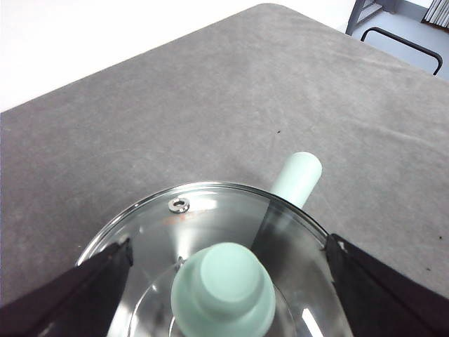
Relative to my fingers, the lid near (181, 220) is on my left.
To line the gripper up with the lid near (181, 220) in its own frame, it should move 3 cm left and 3 cm down.
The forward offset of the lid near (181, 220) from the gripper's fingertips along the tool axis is 7 cm.
